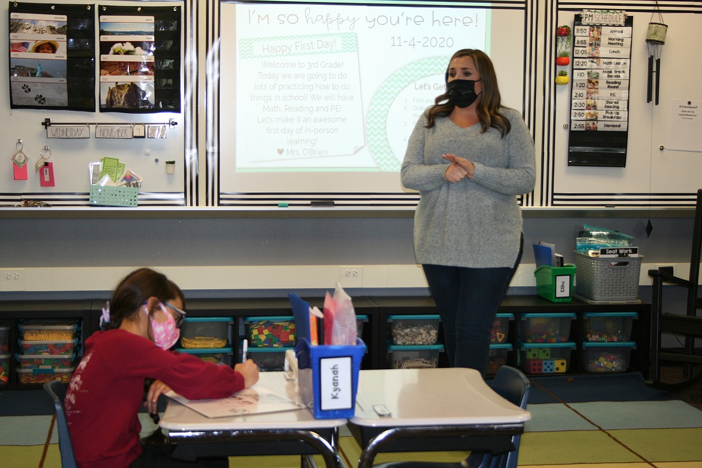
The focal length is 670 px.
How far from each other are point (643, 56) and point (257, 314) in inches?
110

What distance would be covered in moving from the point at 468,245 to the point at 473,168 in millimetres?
266

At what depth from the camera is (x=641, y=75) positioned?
4098 mm

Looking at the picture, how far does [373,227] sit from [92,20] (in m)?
1.99

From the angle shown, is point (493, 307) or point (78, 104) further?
point (78, 104)

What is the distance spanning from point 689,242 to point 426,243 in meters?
2.81

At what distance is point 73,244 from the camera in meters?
3.93

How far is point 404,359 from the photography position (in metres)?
3.86

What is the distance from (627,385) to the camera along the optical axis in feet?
12.5

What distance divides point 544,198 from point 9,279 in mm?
3187

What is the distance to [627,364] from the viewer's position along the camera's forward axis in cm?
403

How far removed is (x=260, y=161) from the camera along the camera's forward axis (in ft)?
12.7

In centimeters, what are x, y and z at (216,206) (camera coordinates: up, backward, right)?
(16, -383, -77)

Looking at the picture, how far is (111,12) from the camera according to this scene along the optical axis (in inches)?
146

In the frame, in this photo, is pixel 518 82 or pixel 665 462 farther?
pixel 518 82

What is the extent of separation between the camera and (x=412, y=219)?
4137 millimetres

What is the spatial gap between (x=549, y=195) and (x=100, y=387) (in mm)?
3181

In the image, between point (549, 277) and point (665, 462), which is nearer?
point (665, 462)

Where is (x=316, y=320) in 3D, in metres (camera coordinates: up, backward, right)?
(-0.19, -1.43, -0.07)

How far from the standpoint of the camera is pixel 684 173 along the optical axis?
4164 millimetres

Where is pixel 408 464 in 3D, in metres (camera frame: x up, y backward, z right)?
(-0.61, -1.76, 0.15)
